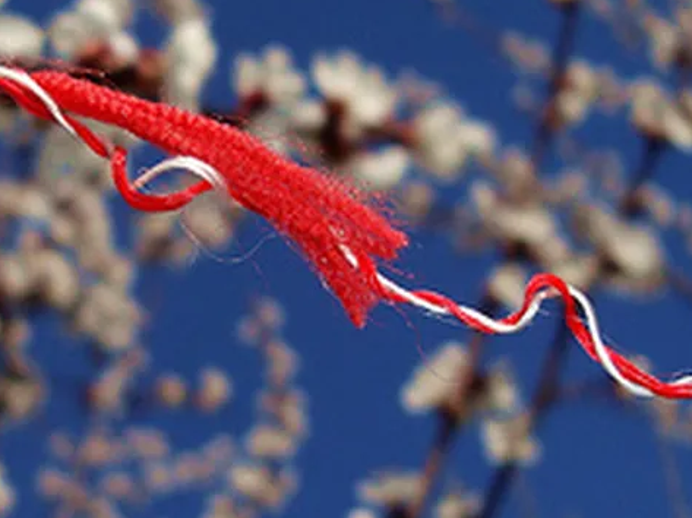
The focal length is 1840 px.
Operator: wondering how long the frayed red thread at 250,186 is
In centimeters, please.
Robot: approximately 3.1 cm
